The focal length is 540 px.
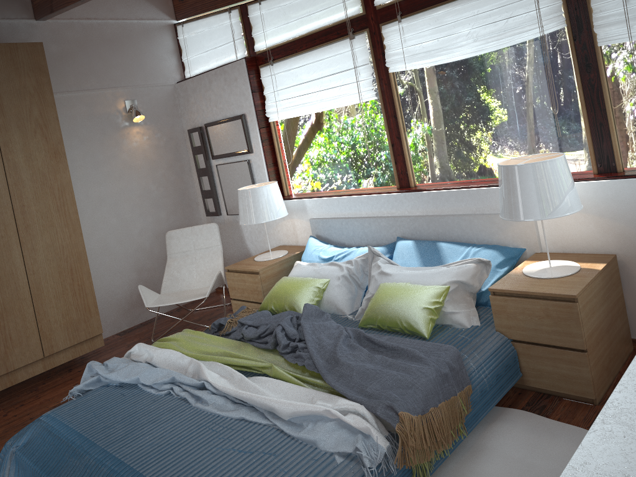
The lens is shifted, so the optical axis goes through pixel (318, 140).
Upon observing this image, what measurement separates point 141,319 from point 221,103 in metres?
2.15

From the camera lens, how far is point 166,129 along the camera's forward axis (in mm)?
5461

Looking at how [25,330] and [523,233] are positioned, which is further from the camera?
[25,330]

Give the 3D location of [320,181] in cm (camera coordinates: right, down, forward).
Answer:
(2, 34, 453)

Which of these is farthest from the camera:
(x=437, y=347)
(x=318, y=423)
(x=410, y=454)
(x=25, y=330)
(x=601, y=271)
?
(x=25, y=330)

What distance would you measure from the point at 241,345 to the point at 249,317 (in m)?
0.25

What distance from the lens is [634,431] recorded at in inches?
35.3

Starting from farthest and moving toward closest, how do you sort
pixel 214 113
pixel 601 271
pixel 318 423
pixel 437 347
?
pixel 214 113
pixel 601 271
pixel 437 347
pixel 318 423

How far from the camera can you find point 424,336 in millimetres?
2744

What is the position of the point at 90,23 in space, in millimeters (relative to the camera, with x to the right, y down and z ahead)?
(-2118, -1081, 5041)

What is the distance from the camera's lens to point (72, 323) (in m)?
4.06

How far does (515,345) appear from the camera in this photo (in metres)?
2.66

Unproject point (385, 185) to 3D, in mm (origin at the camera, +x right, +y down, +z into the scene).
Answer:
(505, 339, 4060)

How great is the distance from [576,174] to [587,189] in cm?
18

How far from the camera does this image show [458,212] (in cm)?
350

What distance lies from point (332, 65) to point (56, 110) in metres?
2.15

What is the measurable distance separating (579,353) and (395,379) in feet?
3.02

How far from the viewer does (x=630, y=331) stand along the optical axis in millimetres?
2885

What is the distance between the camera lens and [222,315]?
4779mm

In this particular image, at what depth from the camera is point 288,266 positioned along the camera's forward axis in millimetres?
4247

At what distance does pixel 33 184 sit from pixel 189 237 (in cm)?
144

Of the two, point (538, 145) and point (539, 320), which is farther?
point (538, 145)

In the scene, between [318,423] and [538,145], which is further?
[538,145]
